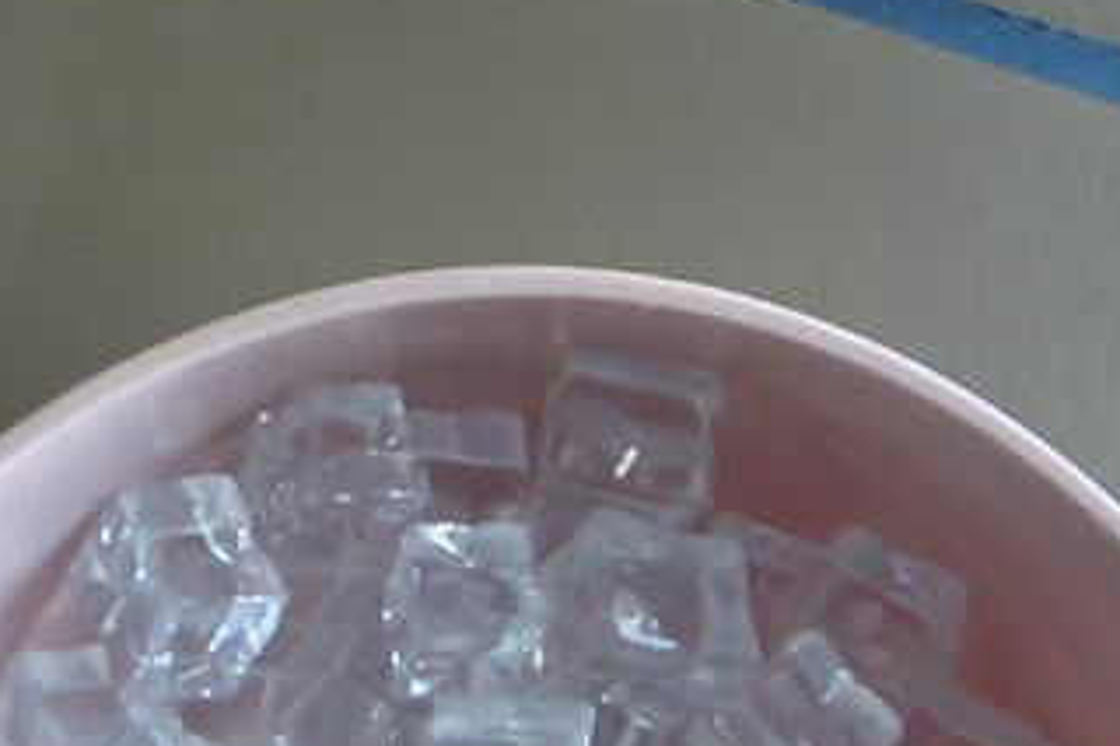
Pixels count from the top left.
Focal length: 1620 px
The ice seen at column 173, row 572 appears at a camera distance of twenty-three centimetres.
